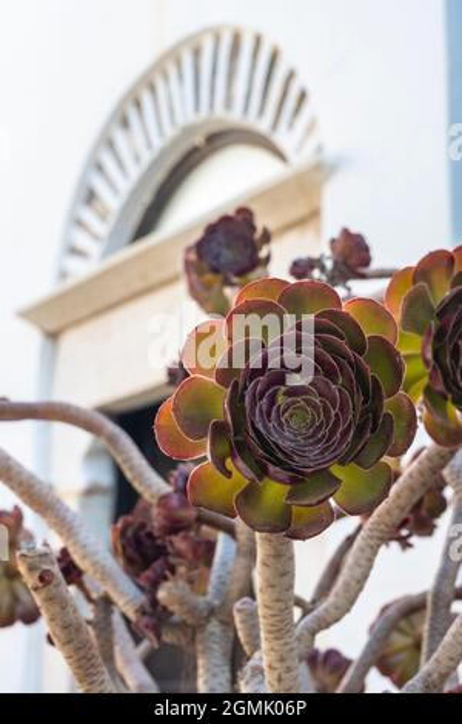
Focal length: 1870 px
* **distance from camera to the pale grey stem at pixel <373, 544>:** 1.5 meters
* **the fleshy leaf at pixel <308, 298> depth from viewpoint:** 1.2 meters
